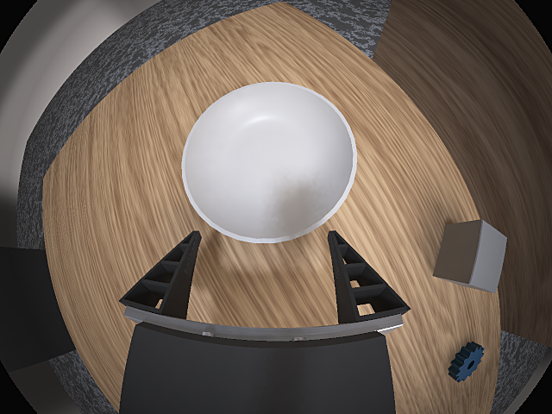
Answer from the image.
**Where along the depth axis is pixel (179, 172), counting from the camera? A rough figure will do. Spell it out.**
One hundred sixty-five millimetres.

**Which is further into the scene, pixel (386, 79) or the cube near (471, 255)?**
Pixel (386, 79).

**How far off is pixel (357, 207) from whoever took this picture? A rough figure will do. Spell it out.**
One hundred forty-six millimetres.

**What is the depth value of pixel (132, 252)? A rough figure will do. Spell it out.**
One hundred fifty-seven millimetres.

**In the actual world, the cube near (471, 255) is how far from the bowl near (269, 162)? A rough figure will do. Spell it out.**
One hundred seventy-seven millimetres.

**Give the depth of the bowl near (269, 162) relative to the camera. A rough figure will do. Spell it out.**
One hundred fifty-four millimetres.

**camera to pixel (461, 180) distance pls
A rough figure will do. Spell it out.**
One hundred forty millimetres.

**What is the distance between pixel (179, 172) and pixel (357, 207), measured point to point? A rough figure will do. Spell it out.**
One hundred fifty-eight millimetres.

